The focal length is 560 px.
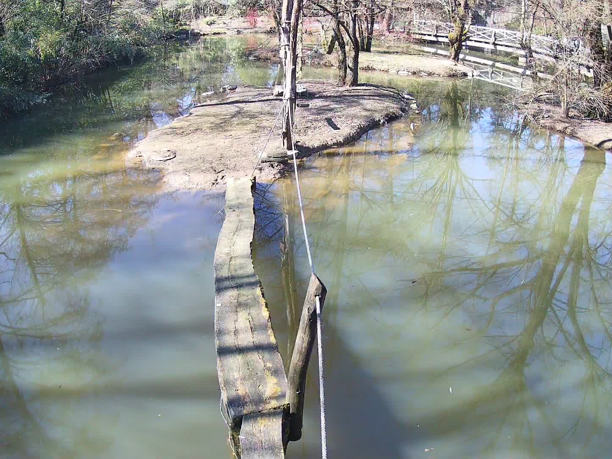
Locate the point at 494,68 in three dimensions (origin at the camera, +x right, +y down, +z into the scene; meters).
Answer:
(6.51, -5.55, 19.17)

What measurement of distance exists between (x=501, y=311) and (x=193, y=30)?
3021 cm

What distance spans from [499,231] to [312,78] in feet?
41.7

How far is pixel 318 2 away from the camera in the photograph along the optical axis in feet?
45.1

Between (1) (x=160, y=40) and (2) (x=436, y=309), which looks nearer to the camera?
(2) (x=436, y=309)

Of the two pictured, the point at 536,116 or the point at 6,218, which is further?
the point at 536,116

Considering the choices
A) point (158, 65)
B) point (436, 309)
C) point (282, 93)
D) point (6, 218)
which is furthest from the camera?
point (158, 65)

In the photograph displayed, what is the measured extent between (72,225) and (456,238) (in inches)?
206

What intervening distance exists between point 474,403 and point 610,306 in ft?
8.25

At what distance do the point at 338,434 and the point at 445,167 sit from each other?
6999 mm

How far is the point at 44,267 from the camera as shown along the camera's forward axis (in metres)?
6.71

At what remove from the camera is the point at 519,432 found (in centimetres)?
428

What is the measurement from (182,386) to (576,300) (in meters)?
4.34

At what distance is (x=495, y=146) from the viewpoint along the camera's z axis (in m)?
11.6

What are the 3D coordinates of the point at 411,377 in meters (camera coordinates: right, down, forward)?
(0.91, 1.29, 4.83)

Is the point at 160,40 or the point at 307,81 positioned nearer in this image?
the point at 307,81

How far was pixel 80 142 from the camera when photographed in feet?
37.1

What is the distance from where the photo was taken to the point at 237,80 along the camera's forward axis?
1870 centimetres

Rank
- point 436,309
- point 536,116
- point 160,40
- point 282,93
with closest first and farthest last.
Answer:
1. point 436,309
2. point 282,93
3. point 536,116
4. point 160,40

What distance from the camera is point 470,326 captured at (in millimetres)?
5588

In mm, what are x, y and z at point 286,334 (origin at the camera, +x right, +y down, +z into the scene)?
(-187, 1000, 5303)

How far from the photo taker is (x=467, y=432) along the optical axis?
168 inches

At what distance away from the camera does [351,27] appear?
55.1ft
